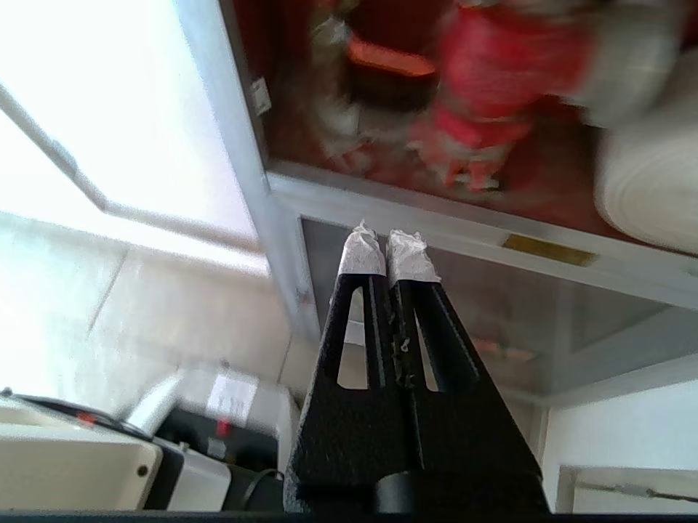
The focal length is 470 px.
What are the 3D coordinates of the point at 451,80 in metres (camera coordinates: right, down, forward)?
(0.085, -0.151, 0.392)

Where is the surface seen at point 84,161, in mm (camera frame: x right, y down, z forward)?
(-589, -223, 1035)

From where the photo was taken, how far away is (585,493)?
3.325 feet

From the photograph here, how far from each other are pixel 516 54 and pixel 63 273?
1.562 meters

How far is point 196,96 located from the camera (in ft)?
2.428

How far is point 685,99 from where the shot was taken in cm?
37.3

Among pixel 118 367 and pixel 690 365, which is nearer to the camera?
pixel 690 365

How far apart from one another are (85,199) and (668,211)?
4.098ft

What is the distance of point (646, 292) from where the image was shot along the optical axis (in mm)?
510

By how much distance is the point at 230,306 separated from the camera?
4.711ft

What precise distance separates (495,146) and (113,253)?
138.4 cm

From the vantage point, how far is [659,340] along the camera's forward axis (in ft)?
2.152

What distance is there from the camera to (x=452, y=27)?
37.4cm

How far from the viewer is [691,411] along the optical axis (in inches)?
29.18

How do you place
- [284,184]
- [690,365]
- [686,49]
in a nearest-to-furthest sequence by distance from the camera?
[686,49]
[284,184]
[690,365]

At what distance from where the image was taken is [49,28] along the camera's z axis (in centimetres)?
68.2

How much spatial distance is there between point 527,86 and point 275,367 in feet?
3.810

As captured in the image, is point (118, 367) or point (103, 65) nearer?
point (103, 65)

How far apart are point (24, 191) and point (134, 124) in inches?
24.25

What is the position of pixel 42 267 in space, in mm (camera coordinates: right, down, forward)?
(-997, 20, 1506)

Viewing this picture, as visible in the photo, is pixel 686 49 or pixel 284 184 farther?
pixel 284 184

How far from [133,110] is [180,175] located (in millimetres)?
191

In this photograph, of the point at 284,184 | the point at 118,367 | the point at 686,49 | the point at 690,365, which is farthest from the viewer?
the point at 118,367
